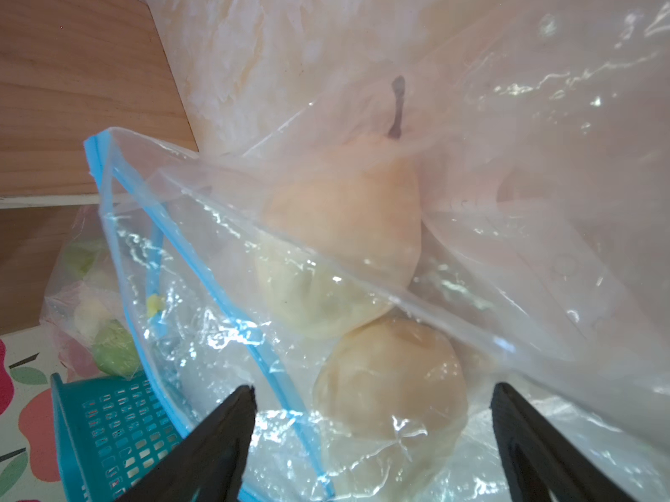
Q1. I'm teleoperating. How do I nudge the gripper in its own frame to get to the blue basket @ (113, 427)? Answer in centimeters.
A1. 27.8 centimeters to the left, 21.5 centimeters down, 12.4 centimeters forward

